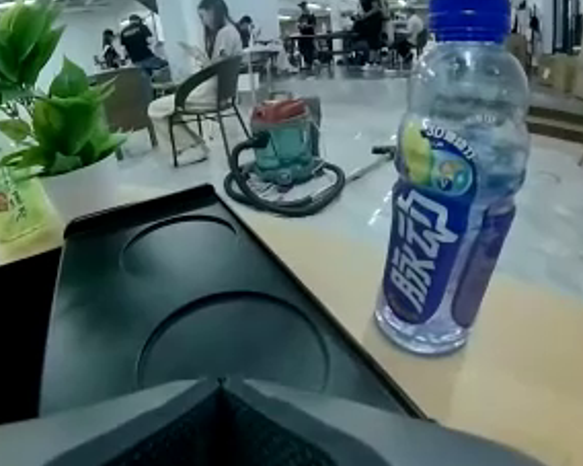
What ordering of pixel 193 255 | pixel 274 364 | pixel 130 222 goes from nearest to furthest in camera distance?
pixel 274 364
pixel 193 255
pixel 130 222

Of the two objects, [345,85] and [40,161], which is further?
[345,85]

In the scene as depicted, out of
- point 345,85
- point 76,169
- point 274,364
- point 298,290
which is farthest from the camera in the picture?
point 345,85

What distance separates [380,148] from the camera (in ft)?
6.64

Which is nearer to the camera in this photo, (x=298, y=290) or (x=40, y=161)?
(x=298, y=290)

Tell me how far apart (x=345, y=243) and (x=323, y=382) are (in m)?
0.22

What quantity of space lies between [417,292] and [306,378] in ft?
0.31

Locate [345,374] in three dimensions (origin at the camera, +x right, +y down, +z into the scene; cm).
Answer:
(2.3, 5.7, 12.3)

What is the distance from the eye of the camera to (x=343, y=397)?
0.12 metres

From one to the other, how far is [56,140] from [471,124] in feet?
1.21

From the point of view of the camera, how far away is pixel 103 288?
16.4 centimetres

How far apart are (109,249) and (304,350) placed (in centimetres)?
15.7

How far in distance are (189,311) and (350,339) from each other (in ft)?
0.26

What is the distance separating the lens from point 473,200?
0.474 ft

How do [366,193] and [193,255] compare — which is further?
[366,193]

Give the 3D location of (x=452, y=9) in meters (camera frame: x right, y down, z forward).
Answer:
(0.079, -0.100, 0.122)

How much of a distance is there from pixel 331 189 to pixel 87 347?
1.42 m

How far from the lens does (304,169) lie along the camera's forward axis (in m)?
1.61

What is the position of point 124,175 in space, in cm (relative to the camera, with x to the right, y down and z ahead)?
(-119.7, -42.3, 200.7)

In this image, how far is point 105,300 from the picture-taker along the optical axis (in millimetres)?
155

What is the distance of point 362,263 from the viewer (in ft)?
0.97

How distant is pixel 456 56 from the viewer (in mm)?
130

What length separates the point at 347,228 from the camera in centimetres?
125.2
